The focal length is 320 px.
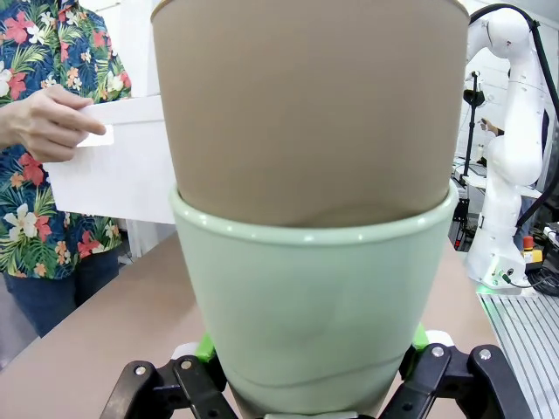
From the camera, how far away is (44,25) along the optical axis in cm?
35.7

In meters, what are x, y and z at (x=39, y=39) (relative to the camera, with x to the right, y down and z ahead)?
(-0.398, -0.290, 0.353)

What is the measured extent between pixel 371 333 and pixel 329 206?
0.04 metres

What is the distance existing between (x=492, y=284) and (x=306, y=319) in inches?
34.28

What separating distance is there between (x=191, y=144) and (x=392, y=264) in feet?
0.16

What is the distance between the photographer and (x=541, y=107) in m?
0.56

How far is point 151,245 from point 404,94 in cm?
231.8

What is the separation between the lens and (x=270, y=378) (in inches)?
3.25

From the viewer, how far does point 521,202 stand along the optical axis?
69.1 cm

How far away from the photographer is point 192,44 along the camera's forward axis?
0.168ft

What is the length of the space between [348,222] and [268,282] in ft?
0.07

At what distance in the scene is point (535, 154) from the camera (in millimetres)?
572

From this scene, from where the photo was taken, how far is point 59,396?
0.789ft

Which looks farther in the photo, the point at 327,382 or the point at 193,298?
the point at 193,298

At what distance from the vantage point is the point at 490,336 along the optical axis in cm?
36.7

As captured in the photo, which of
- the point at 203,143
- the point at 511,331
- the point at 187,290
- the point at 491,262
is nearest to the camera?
the point at 203,143

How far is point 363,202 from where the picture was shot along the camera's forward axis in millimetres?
60

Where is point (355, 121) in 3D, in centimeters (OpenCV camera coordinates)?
(1.3, -1.6, 5.3)

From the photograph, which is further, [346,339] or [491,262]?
[491,262]

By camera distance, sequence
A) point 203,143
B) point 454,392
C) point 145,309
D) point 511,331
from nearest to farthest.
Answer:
1. point 203,143
2. point 454,392
3. point 145,309
4. point 511,331

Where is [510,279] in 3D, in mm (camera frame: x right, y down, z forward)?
(631, 179, 695)

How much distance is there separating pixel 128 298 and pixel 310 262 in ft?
1.46
